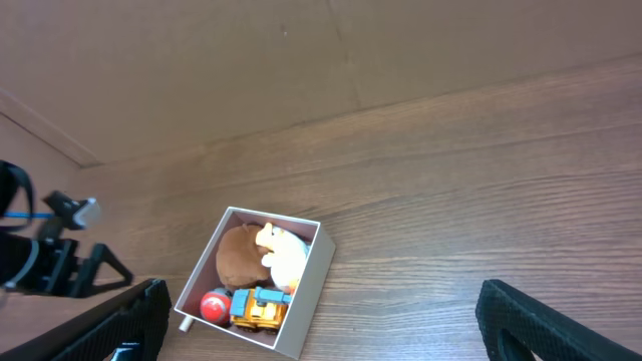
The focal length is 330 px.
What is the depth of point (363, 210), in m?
0.611
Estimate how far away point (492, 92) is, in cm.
67.6
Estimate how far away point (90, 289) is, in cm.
39.2
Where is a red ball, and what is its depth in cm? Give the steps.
Pixel: (215, 301)
Endpoints: (215, 290), (215, 323)
Apparent span = 323 - 290 = 33 px
Actual span ~ 5.0 cm
Distance from the camera = focal length * actual span / apparent span = 330 * 5.0 / 33 = 50.0 cm
